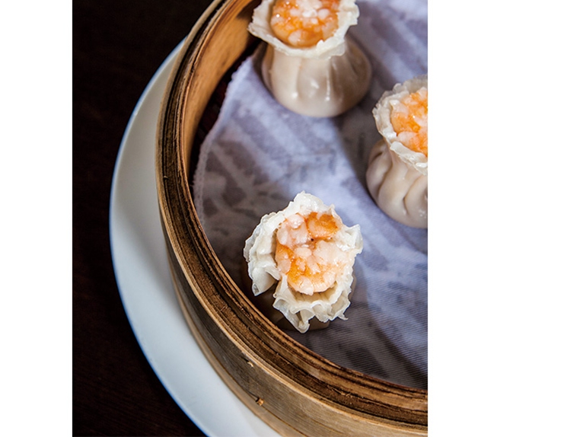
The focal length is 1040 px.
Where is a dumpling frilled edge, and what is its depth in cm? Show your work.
Pixel: (272, 275)
Endpoints: (278, 212), (322, 321)
Apparent size = sqrt((322 - 278)^2 + (321 - 212)^2) = 118 px
True size: about 3.9 cm
Depth = focal length * true size / apparent size = 1040 * 3.9 / 118 = 34.4 cm
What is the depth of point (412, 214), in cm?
37.7
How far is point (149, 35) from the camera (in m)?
0.490
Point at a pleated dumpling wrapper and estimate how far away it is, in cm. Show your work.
Pixel: (400, 154)
Endpoints: (400, 221), (406, 81)
Apparent size = sqrt((406 - 400)^2 + (221 - 81)^2) = 140 px
True size: about 4.9 cm
Depth = focal length * true size / apparent size = 1040 * 4.9 / 140 = 36.4 cm
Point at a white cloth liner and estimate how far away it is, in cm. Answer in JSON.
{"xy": [336, 177], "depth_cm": 39.0}
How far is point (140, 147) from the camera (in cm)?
42.1
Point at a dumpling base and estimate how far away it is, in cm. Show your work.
Pixel: (317, 81)
Endpoints: (262, 79), (371, 80)
Apparent size = sqrt((371 - 262)^2 + (80 - 79)^2) = 109 px
True size: about 4.1 cm
Depth = focal length * true size / apparent size = 1040 * 4.1 / 109 = 39.1 cm
